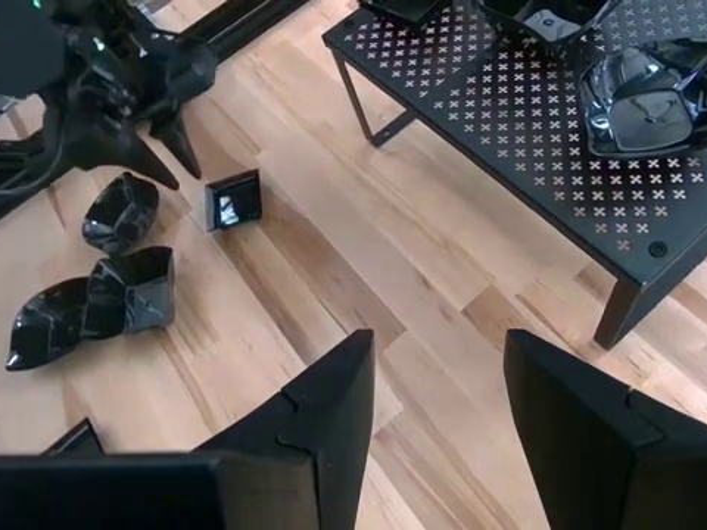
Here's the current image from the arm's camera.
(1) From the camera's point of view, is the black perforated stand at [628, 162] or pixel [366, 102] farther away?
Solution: pixel [366, 102]
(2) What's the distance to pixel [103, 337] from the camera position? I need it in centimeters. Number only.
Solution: 47.6
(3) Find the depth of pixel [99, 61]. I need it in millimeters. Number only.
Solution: 377
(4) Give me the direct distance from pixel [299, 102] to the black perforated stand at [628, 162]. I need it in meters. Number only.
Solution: 0.399
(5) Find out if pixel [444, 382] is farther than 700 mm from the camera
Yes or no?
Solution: no
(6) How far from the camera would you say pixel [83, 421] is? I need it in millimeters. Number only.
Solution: 452
